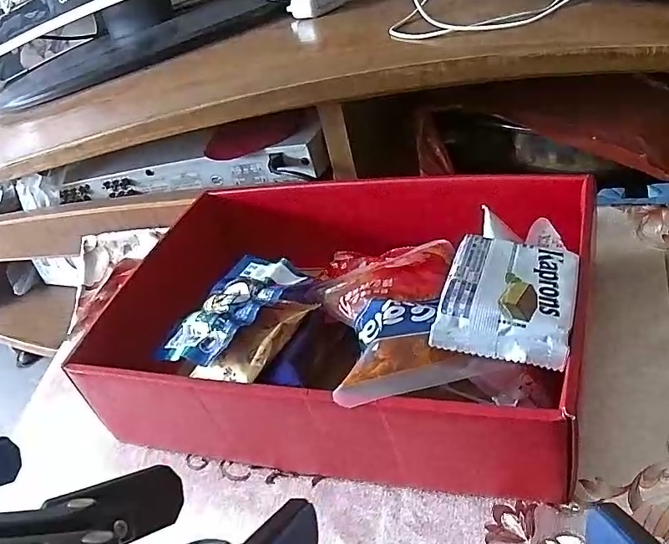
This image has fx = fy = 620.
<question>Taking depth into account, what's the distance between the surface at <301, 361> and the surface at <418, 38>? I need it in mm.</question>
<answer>259 mm</answer>
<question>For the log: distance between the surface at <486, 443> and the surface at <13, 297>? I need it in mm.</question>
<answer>882 mm</answer>
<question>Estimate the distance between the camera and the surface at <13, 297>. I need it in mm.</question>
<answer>908 mm</answer>
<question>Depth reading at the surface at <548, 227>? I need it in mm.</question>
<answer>356 mm</answer>
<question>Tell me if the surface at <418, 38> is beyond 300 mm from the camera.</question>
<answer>yes</answer>
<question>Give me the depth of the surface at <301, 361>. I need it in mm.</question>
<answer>333 mm</answer>
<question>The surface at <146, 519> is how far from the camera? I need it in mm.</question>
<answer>161 mm</answer>
